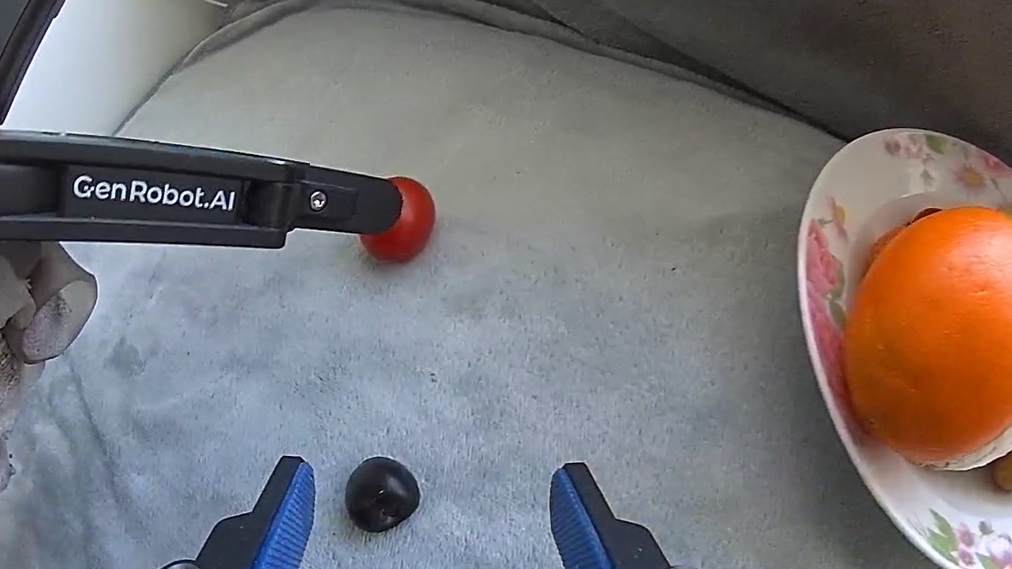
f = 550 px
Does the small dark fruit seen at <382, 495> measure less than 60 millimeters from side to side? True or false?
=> True.
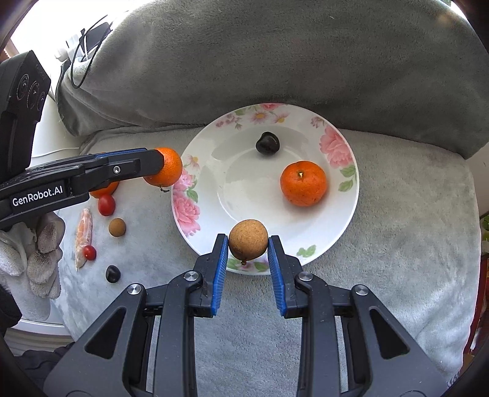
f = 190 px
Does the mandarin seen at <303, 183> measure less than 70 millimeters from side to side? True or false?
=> True.
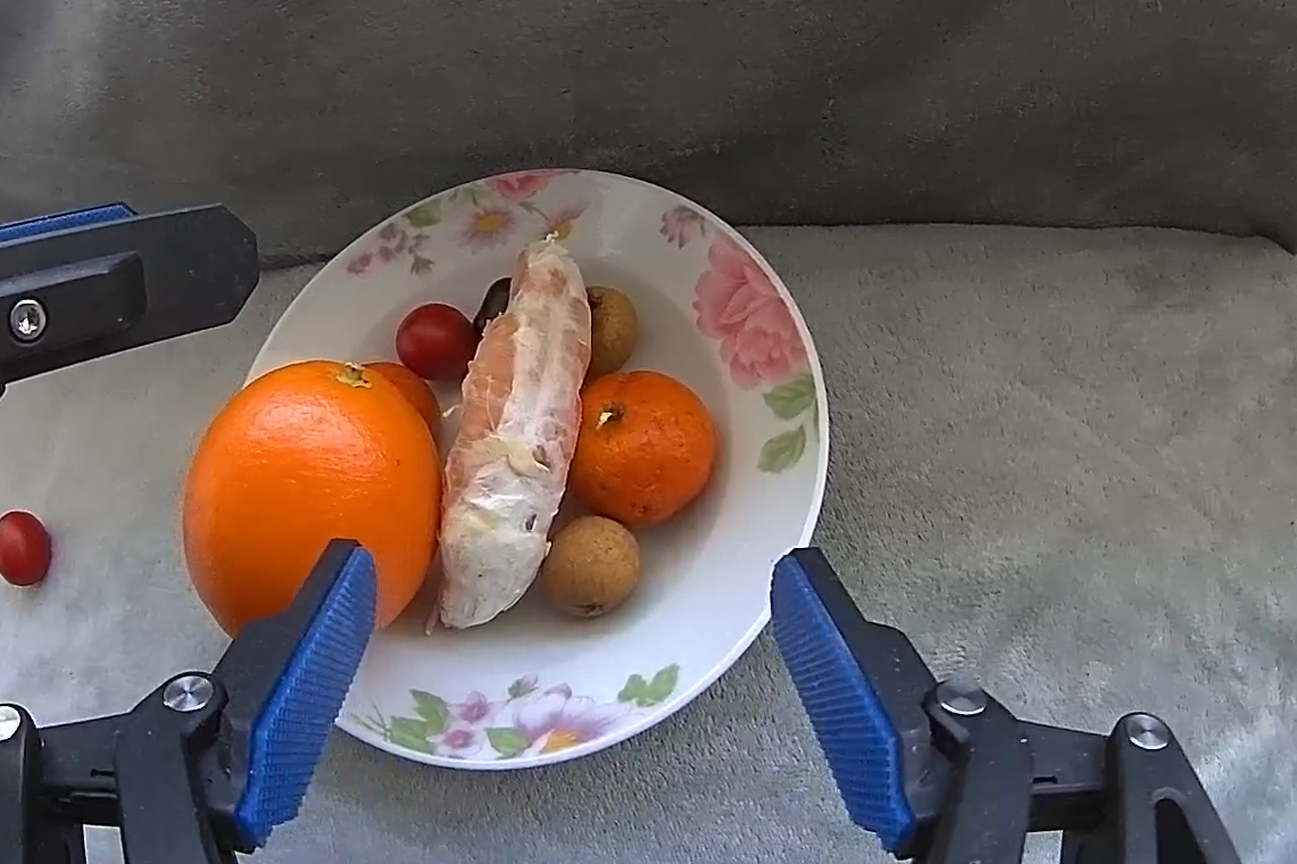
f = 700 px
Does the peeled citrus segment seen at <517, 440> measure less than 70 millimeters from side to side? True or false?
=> True.
